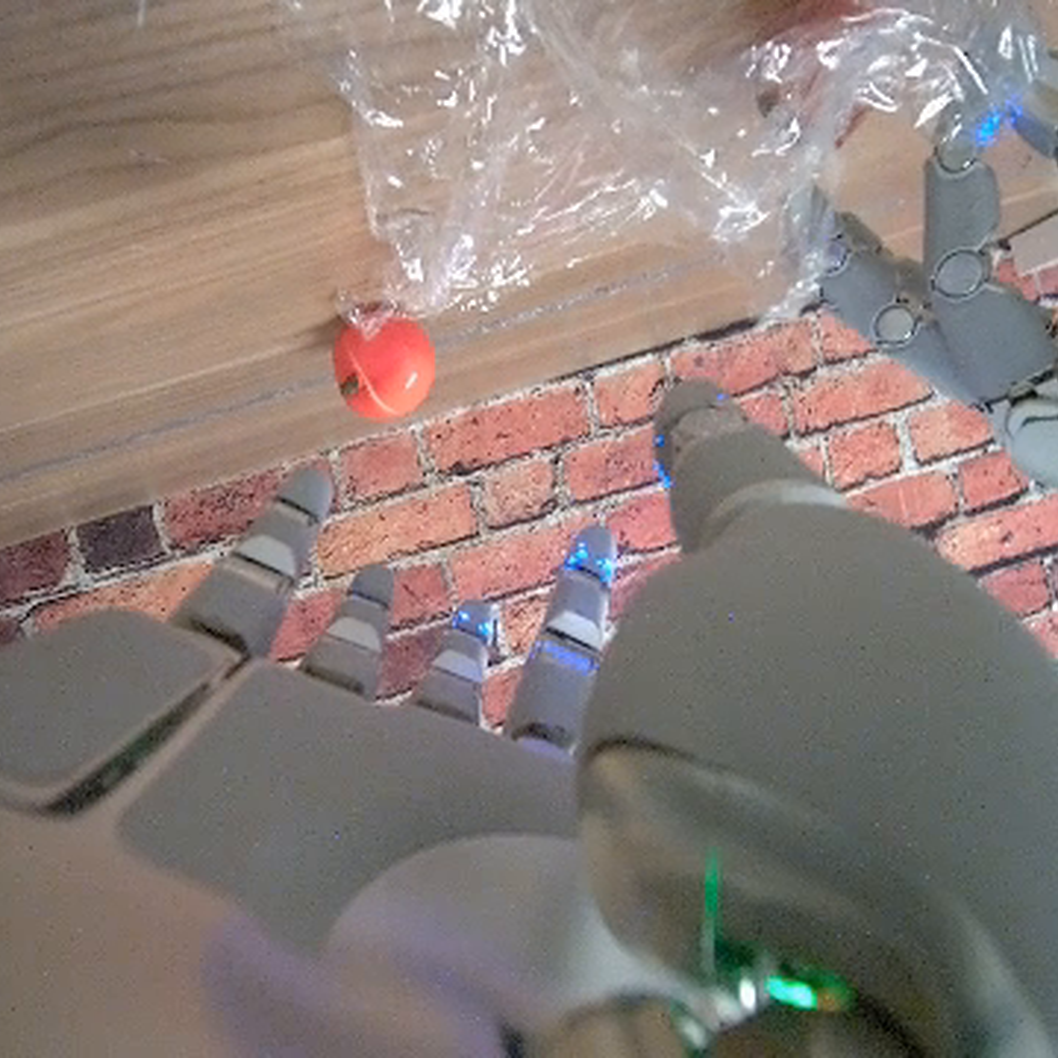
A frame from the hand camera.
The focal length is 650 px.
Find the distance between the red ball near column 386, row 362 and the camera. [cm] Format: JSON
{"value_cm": 36.1}

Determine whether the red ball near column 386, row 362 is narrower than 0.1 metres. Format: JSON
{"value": true}

